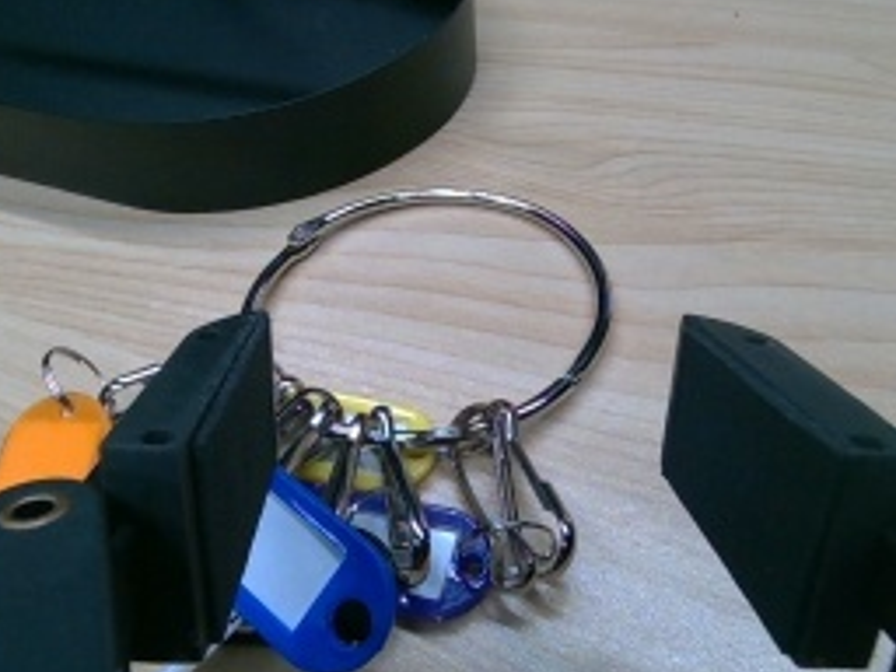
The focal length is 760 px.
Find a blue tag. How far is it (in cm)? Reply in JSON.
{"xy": [320, 589], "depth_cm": 11.5}
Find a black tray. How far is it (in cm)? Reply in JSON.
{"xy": [194, 68], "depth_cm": 27.9}
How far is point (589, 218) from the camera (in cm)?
20.1
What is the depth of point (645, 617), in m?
0.130
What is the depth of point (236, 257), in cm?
20.5
